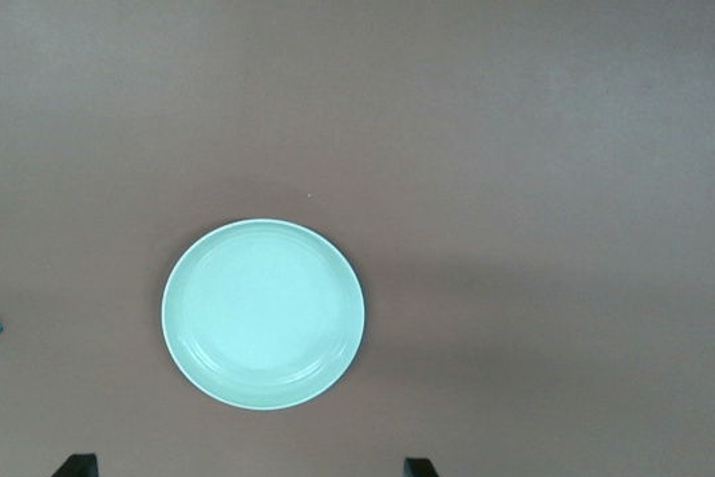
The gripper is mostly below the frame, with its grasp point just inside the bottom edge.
tcp to the blue plate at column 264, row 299 along the approach axis, how far Close to 37 cm.
